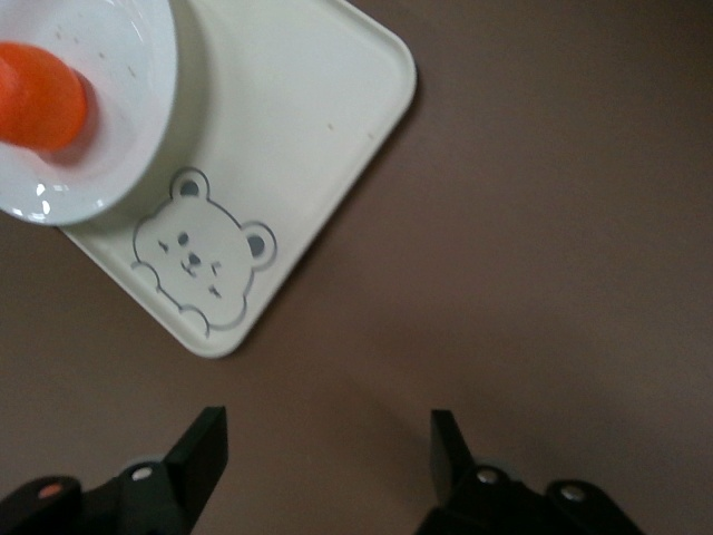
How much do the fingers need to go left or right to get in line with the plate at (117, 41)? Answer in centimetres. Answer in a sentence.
The horizontal offset in the image from the tool tip to the plate at (117, 41) is 17.3 centimetres left.

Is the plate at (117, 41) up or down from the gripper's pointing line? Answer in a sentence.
To aim directly at the plate at (117, 41), the end effector must shift, in its own frame, up.

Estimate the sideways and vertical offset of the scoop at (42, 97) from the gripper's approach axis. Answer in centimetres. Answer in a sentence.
To line the gripper up with the scoop at (42, 97) in its own frame, it should move 21.3 centimetres left and 16.5 centimetres up.

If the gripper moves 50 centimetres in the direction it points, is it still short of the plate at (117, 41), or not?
No

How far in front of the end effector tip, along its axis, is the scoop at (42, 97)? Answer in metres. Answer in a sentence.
To be level with the scoop at (42, 97), the gripper must still advance 0.163 metres.

